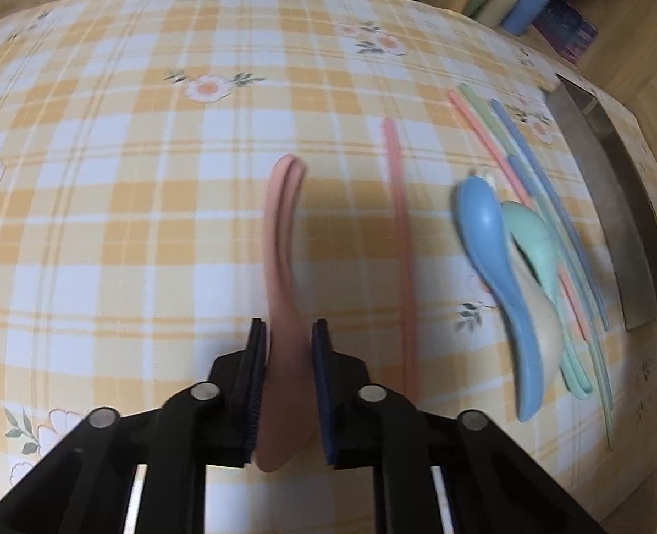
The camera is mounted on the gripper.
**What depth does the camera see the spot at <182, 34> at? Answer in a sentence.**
The camera is separated from the spot at <182, 34> by 8.2 inches.

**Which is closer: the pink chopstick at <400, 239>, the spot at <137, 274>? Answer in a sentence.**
When the pink chopstick at <400, 239> and the spot at <137, 274> are compared by distance to the camera, the closer is the spot at <137, 274>.

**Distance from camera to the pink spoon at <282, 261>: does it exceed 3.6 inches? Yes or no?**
yes

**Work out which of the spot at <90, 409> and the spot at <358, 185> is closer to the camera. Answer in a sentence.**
Checking the spot at <90, 409> against the spot at <358, 185>, the one with less depth is the spot at <90, 409>.

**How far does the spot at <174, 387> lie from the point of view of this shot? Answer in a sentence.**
The estimated depth of the spot at <174, 387> from the camera is 5.1 inches.

